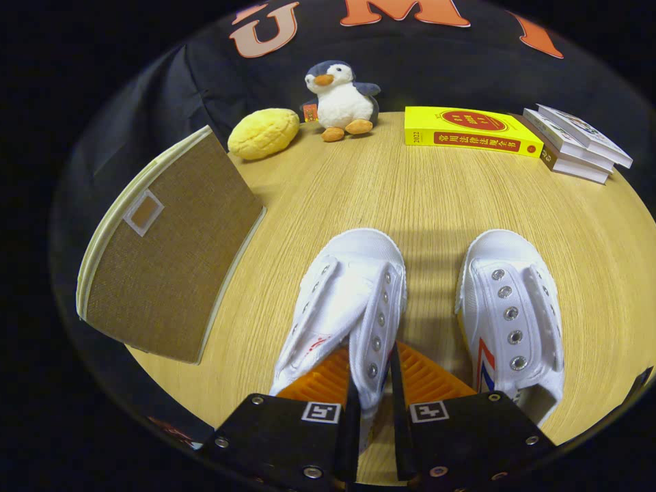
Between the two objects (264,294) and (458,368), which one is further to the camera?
(264,294)

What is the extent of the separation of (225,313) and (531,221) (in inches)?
15.31

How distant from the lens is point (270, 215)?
0.33 meters

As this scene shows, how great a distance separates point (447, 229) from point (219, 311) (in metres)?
0.29

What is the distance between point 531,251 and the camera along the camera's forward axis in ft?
0.41

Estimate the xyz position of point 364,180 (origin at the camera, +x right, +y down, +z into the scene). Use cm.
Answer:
(5.0, -11.1, 31.1)

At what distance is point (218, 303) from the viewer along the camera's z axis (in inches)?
9.98

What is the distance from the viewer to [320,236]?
267 mm

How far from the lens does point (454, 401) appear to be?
53mm

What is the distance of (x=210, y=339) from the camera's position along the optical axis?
0.23m

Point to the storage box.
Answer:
(169, 253)

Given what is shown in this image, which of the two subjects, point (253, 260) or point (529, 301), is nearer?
point (529, 301)

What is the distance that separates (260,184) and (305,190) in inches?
4.79

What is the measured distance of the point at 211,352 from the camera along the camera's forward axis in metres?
0.22

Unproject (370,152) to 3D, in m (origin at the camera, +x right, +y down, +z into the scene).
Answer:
(0.067, -0.191, 0.359)

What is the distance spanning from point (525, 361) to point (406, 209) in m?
0.22

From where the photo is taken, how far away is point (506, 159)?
10.13 inches

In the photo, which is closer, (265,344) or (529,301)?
(529,301)
